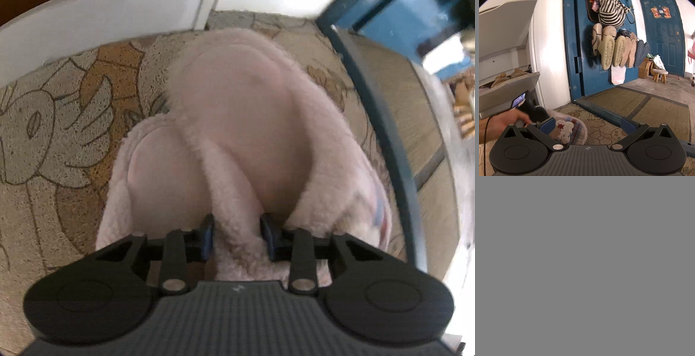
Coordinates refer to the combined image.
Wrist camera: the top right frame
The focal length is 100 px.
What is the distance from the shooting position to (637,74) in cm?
116.6

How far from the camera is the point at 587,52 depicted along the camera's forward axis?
27.02 inches

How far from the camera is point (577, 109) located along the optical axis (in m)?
0.594

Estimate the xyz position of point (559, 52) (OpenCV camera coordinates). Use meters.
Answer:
(-0.181, -0.260, 0.583)

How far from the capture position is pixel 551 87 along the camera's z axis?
0.608 meters

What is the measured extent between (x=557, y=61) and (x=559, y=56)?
0.122ft

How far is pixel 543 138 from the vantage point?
2.49 inches

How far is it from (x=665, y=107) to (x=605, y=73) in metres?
0.563

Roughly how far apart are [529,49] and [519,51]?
0.503 ft

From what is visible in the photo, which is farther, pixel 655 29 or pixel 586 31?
pixel 655 29

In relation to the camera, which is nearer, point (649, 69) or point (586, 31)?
point (586, 31)

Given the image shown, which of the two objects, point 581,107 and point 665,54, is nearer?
point 581,107

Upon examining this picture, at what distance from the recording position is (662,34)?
1549mm

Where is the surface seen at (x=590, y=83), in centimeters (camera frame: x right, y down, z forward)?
(1.8, -7.7, 77.7)

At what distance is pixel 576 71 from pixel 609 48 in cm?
27.5

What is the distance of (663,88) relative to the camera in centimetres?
93.1

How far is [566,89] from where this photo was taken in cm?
68.2
